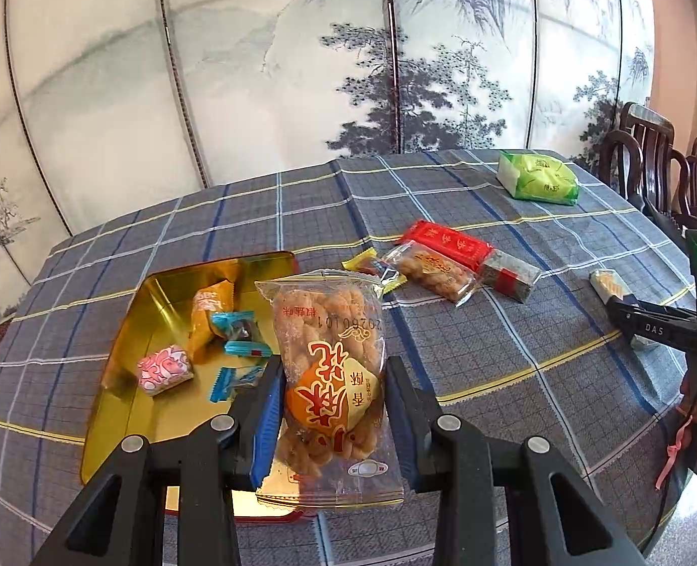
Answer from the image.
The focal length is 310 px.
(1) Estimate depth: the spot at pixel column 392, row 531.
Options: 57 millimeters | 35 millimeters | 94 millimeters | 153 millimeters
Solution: 153 millimeters
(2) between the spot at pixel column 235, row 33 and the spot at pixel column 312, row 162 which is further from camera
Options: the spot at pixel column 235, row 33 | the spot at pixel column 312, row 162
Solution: the spot at pixel column 312, row 162
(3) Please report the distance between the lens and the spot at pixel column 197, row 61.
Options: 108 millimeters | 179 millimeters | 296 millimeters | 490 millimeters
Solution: 490 millimeters
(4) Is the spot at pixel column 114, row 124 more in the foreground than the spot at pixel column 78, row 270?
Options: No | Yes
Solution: No
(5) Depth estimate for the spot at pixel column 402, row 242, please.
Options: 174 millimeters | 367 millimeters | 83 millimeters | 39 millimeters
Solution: 367 millimeters
